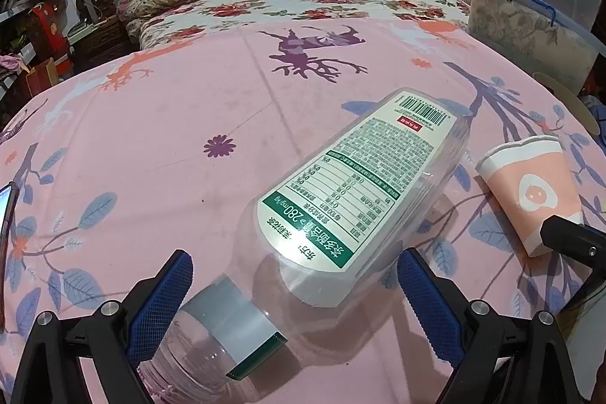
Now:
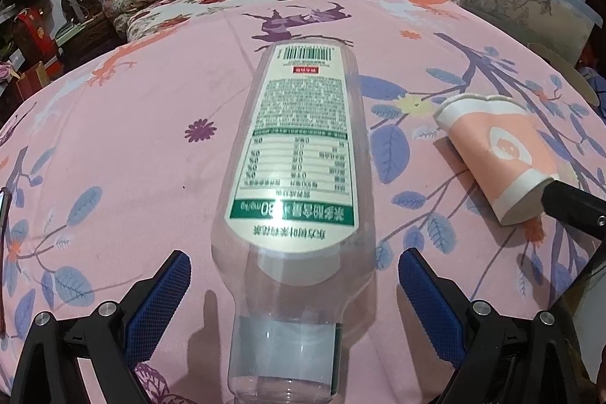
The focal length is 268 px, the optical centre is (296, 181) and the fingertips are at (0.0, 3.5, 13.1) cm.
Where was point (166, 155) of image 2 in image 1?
[183, 169]
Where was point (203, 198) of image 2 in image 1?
[222, 214]
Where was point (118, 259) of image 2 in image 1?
[132, 266]
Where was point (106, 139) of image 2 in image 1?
[122, 146]
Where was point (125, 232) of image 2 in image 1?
[140, 241]
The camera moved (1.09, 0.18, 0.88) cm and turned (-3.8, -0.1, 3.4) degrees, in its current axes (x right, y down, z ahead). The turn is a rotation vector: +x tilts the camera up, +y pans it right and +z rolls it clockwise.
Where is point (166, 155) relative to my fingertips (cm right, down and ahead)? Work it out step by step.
Match in image 1: (183, 169)
Lens distortion: too large to triangulate
Depth ≈ 18.5 cm
Right of the camera ≈ -9.8 cm
Down from the camera ≈ -2.0 cm
From the fingertips = (right, down, depth) - fingertips = (-9.8, -2.0, 18.5) - (0.0, 3.5, 13.1) = (-9.8, -5.5, 5.4) cm
Between the fingers? no
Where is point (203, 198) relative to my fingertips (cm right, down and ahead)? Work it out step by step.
Match in image 1: (222, 214)
Lens distortion: too large to triangulate
Depth ≈ 16.2 cm
Right of the camera ≈ -5.9 cm
Down from the camera ≈ 1.1 cm
From the fingertips = (right, down, depth) - fingertips = (-5.9, 1.1, 16.2) - (0.0, 3.5, 13.1) = (-5.9, -2.4, 3.1) cm
Between the fingers? no
